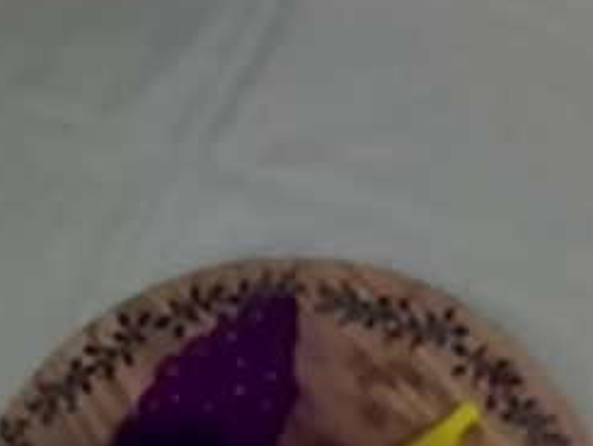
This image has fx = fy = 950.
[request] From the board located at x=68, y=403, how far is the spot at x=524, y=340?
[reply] 8.9 inches
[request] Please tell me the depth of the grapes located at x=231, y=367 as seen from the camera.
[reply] 17.0 inches
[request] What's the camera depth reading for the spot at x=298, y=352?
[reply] 18.0 inches
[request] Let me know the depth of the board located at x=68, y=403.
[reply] 17.7 inches
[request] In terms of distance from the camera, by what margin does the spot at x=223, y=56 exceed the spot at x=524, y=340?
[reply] 3.5 inches
